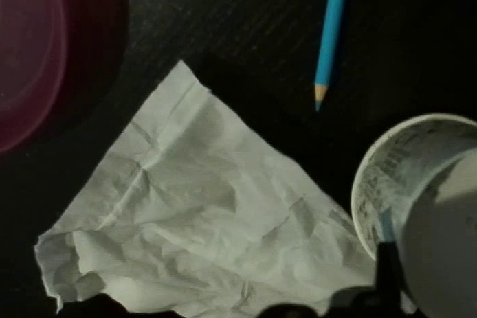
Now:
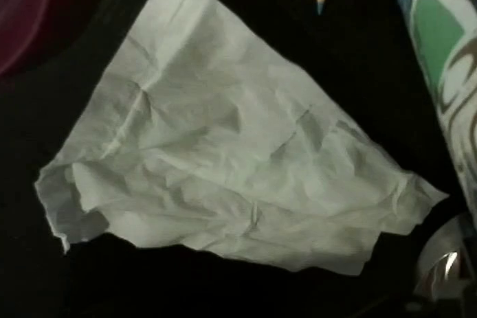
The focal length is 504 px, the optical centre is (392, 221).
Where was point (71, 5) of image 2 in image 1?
[83, 91]
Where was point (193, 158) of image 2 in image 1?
[187, 234]
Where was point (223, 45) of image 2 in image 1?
[221, 134]
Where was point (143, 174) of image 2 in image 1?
[140, 243]
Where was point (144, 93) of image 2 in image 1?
[144, 172]
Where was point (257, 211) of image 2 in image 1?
[248, 287]
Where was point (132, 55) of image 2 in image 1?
[134, 138]
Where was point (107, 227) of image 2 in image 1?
[103, 288]
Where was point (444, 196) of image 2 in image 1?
hidden
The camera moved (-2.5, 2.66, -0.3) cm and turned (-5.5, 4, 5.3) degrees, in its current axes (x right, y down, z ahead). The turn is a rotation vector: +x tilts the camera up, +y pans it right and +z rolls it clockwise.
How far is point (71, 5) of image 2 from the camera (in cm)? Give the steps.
In image 1: (83, 91)
Lens distortion: small
Corrected for the turn = (83, 91) rotated by (5.5, -4, -5.3) degrees = (8, 64)
Disparity in x = 8 − 71 = -63 px
Pixels from centre = 8 − 392 = -384 px
Depth = (focal length × move right − pixels from centre × move ahead) / disparity = (504 × (-2.5) − (-384) × (-0.3)) / (-63) = (-1260 − 115.2) / (-63) = -1375.2 / (-63) = 21.8 cm
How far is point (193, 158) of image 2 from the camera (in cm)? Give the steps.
In image 1: (187, 234)
Lens distortion: small
Corrected for the turn = (187, 234) rotated by (5.5, -4, -5.3) degrees = (145, 206)
Disparity in x = 145 − 193 = -48 px
Pixels from centre = 145 − 392 = -247 px
Depth = (focal length × move right − pixels from centre × move ahead) / disparity = (504 × (-2.5) − (-247) × (-0.3)) / (-48) = (-1260 − 74.1) / (-48) = -1334.1 / (-48) = 27.8 cm
